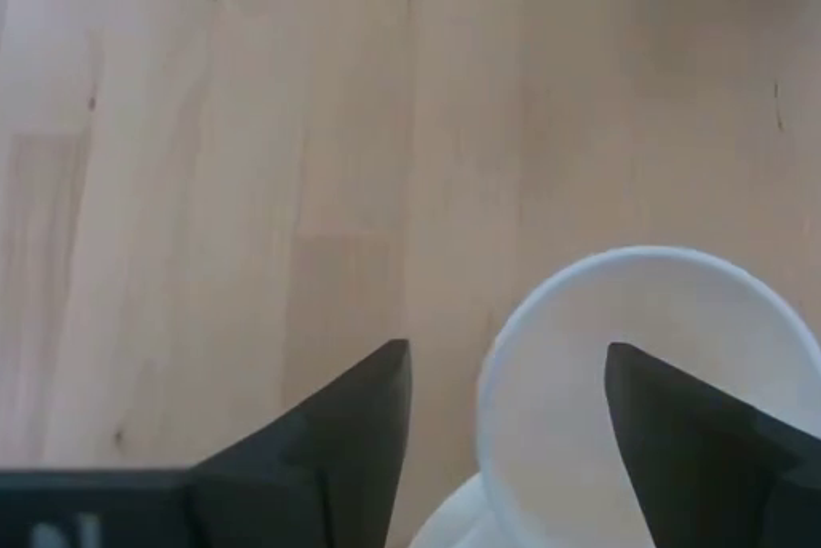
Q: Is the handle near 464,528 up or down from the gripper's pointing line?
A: Down
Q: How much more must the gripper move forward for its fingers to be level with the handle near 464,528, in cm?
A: 6.0 cm
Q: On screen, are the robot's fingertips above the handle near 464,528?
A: Yes
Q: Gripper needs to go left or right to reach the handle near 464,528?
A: Left
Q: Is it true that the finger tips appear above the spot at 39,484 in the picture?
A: Yes
